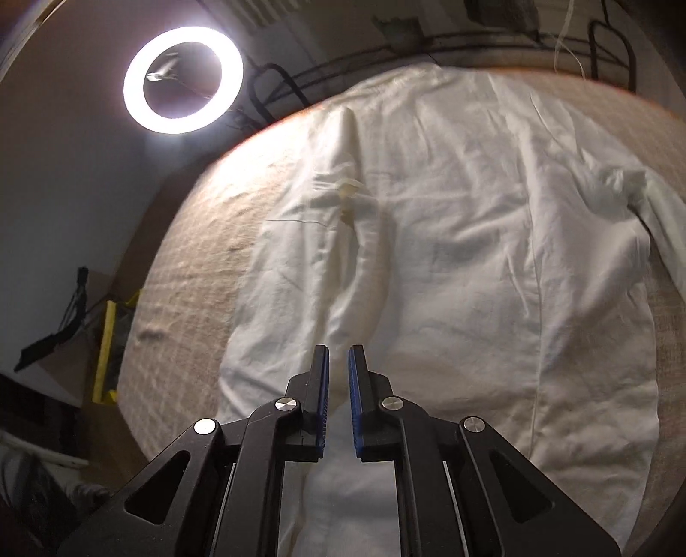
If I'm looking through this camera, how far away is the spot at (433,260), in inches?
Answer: Somewhere near 6.3 in.
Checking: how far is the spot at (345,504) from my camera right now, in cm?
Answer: 11.4 cm from the camera.
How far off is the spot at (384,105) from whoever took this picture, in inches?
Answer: Maybe 10.2 in.
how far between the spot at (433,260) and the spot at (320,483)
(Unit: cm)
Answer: ~15.7 cm
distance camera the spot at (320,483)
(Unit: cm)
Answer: Somewhere near 12.6 cm.
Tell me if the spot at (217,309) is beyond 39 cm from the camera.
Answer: No
